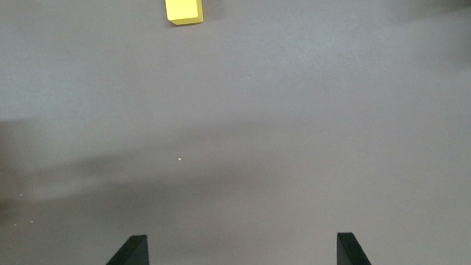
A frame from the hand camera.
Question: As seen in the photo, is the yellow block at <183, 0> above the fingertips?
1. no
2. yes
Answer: 2. yes

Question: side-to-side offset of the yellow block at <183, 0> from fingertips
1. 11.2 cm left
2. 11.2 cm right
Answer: 1. 11.2 cm left

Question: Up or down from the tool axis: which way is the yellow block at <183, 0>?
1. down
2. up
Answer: 2. up

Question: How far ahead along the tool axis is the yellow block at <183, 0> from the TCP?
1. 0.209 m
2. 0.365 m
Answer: 2. 0.365 m

